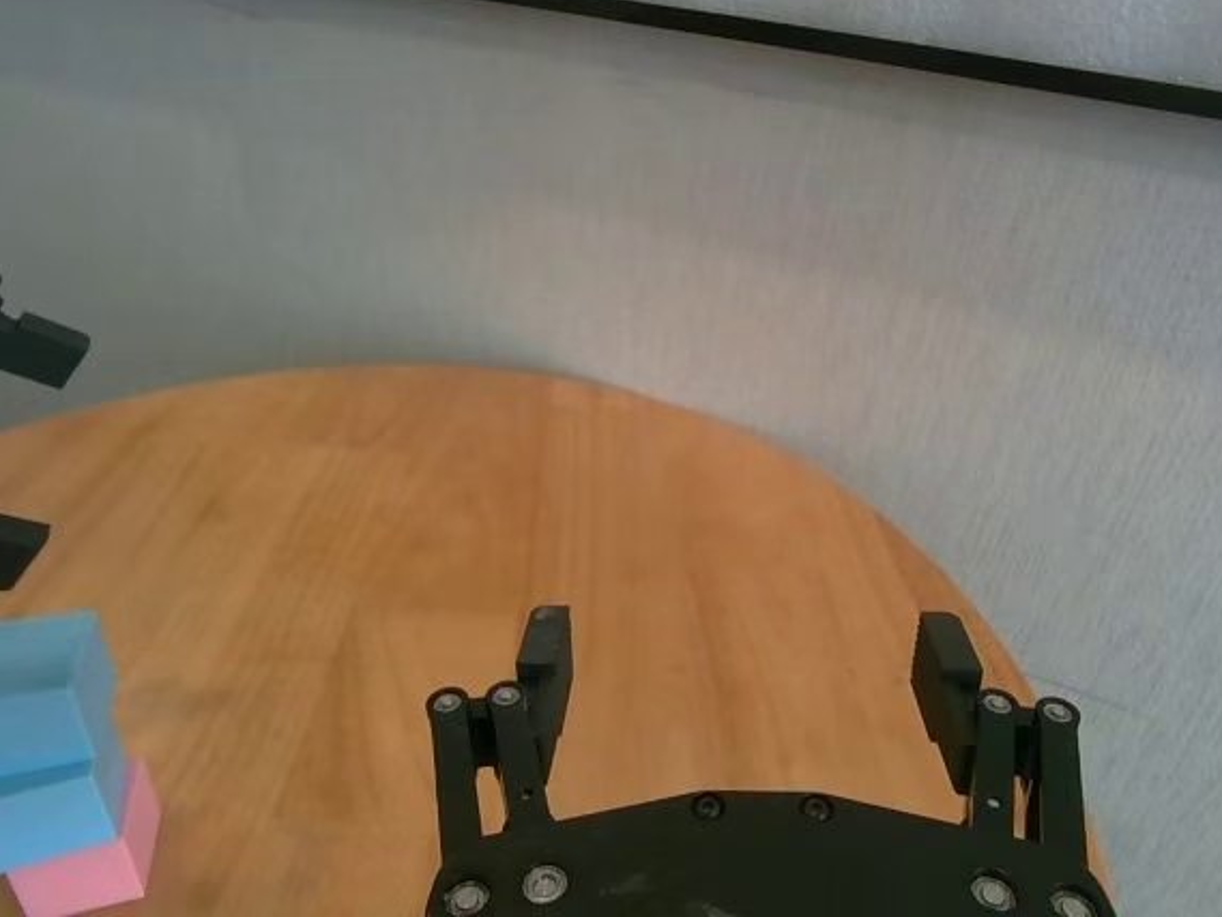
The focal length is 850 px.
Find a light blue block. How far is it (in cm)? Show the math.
Pixel: (56, 679)
Edge pixels: (56, 617), (56, 765)
Span in pixels = 765 - 617 = 148 px
Actual span ≈ 4.1 cm
Distance = focal length · actual span / span in pixels = 850 · 4.1 / 148 = 23.5 cm
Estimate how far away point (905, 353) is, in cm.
50.2
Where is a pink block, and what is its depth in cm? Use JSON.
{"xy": [91, 879], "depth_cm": 25.1}
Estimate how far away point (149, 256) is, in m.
0.748
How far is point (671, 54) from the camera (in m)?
0.485
